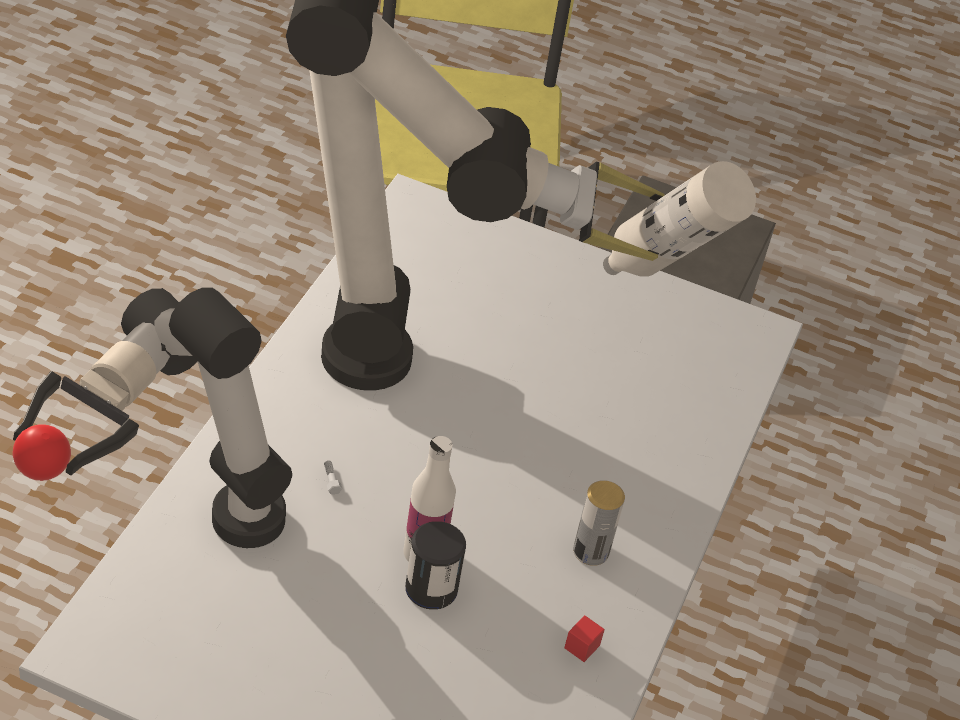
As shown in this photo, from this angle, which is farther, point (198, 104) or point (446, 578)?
point (198, 104)

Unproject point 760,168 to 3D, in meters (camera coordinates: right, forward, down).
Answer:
(0.742, 4.592, -0.507)

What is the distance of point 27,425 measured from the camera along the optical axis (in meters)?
2.075

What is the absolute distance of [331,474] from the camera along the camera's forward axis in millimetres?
2533

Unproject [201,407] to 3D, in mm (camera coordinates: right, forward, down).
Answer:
(-604, 3762, 103)

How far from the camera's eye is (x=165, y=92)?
14.810ft

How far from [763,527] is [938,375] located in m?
0.702

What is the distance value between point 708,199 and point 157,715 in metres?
0.996

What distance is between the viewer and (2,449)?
3614mm

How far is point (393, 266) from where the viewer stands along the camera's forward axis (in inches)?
102.21

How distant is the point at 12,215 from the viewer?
13.505 ft

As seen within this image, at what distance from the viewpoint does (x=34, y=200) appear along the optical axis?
4.163m

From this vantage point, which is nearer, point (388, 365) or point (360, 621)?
point (360, 621)

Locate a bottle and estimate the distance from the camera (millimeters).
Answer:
[685,219], 2392 millimeters

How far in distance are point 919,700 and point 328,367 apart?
150.1 cm

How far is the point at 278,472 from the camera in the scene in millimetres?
2364

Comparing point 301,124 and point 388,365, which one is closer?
point 388,365

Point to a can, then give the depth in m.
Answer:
[598,522], 2.420 m

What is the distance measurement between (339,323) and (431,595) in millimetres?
458
